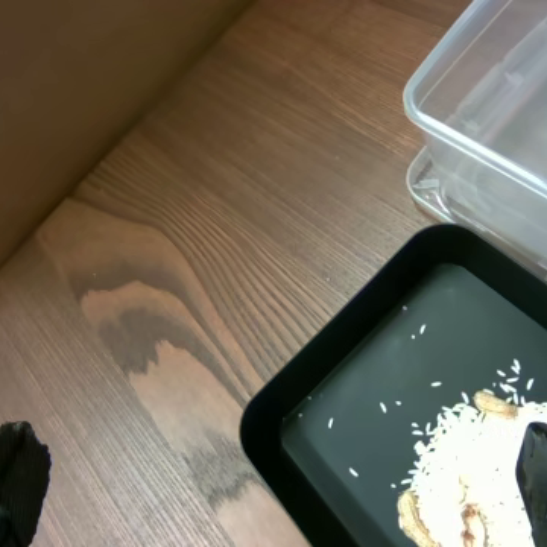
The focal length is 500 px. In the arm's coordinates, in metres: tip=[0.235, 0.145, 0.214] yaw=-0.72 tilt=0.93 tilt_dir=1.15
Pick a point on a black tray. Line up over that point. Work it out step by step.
Black tray: pixel (453, 287)
Where the gripper would land: (422, 479)
Gap right in the image ≈ 0.032 m
Gap up in the image ≈ 0.114 m
Image right, in the arm's axes = (cos(yaw), sin(yaw)) = (cos(-0.72), sin(-0.72)) = (0.752, -0.659)
Image up, in the arm's axes = (-sin(yaw), cos(yaw)) = (0.659, 0.752)
Move = gap right · image right + gap up · image up = 0.032 · (0.752, -0.659) + 0.114 · (0.659, 0.752) = (0.099, 0.065) m
Target = tip + move = (0.235, 0.145) + (0.099, 0.065) = (0.334, 0.210) m
Distance to move = √(0.099² + 0.065²) = 0.118 m
Lined up before the move (within 0.02 m)? 0.118 ≥ 0.02, so no
